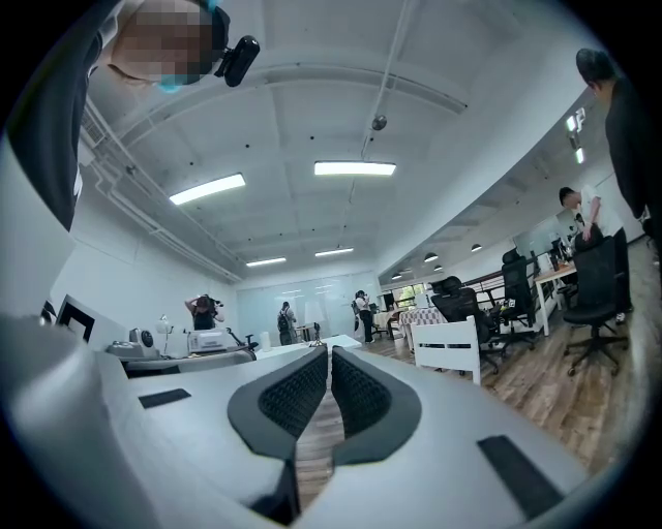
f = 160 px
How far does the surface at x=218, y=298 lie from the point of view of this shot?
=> I'd say 414.7 centimeters.
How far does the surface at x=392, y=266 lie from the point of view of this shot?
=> I'd say 494.9 centimeters.
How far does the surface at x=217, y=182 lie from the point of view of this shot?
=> I'd say 160.8 centimeters.
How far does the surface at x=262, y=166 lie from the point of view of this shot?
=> I'd say 239.9 centimeters.
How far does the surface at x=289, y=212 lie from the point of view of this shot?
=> I'd say 383.7 centimeters.
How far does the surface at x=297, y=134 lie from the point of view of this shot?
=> I'd say 199.2 centimeters.
